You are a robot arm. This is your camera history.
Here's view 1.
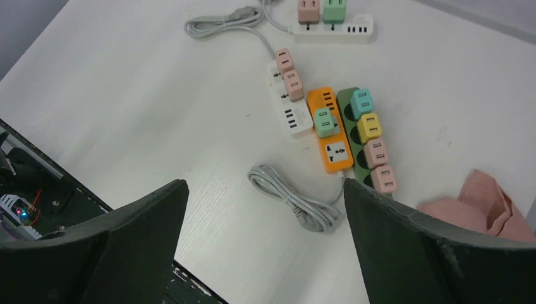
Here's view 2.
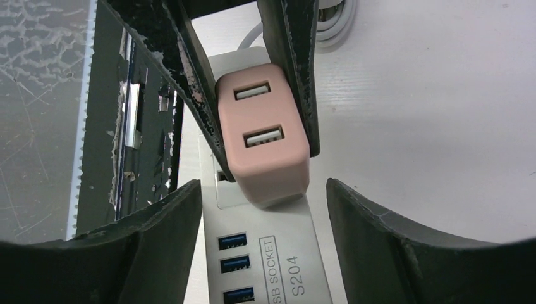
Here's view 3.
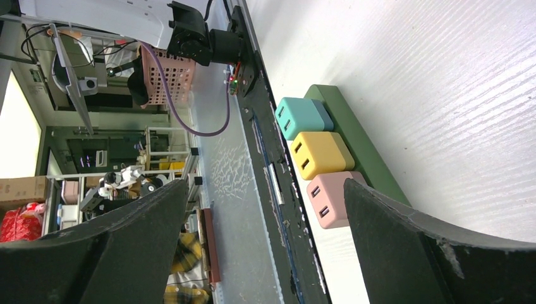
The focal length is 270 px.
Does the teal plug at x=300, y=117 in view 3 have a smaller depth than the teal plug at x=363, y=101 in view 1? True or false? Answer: true
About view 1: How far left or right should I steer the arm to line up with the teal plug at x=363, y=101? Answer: right by 16.0 cm
